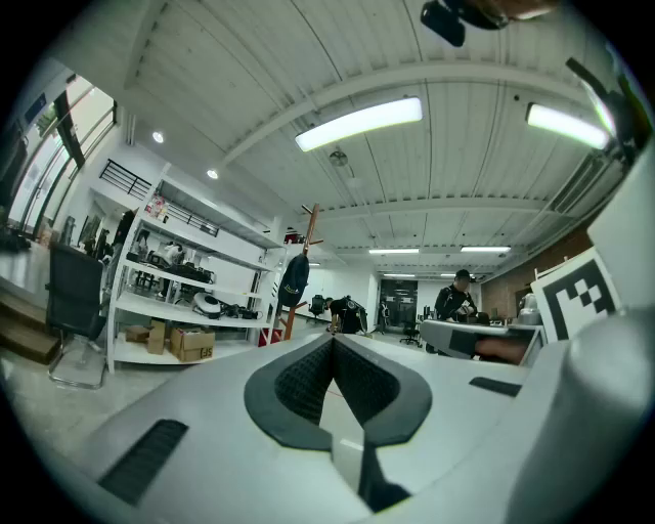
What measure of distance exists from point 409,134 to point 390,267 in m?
4.905

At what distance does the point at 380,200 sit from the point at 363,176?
0.598 metres

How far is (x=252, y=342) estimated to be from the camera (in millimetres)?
2322

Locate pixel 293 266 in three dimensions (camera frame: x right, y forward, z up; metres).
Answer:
(-0.179, 0.751, -0.023)

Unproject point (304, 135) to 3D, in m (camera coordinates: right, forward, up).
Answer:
(-0.236, 1.208, 1.195)

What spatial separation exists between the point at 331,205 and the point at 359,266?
3170 mm

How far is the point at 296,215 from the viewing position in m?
3.312

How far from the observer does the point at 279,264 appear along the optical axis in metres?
2.500

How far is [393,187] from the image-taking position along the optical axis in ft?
7.040

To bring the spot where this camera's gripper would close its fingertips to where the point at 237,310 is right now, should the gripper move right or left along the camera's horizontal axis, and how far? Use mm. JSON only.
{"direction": "left", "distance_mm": 1315}

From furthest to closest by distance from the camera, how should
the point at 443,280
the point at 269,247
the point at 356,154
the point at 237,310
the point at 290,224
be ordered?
1. the point at 443,280
2. the point at 290,224
3. the point at 269,247
4. the point at 237,310
5. the point at 356,154

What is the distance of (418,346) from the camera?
421.2cm

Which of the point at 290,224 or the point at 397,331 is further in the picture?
the point at 397,331

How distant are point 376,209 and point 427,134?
4.722 feet

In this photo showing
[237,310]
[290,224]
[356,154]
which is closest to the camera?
[356,154]

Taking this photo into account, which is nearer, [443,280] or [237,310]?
[237,310]

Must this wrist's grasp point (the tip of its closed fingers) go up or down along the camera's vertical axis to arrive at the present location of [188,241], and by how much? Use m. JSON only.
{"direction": "up", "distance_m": 0.270}

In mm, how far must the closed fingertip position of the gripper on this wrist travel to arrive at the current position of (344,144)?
2101

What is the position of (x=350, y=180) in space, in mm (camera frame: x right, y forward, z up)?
(267, 1811, 1031)

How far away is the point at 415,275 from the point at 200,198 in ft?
21.739

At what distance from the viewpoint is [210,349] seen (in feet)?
4.364

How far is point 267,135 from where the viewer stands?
1541 mm

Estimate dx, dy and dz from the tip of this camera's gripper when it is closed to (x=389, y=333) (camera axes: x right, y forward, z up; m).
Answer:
(2.424, 5.594, -2.845)

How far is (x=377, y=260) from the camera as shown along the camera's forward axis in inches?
215.64

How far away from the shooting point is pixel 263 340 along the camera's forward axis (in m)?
2.238

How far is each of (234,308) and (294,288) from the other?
1772mm
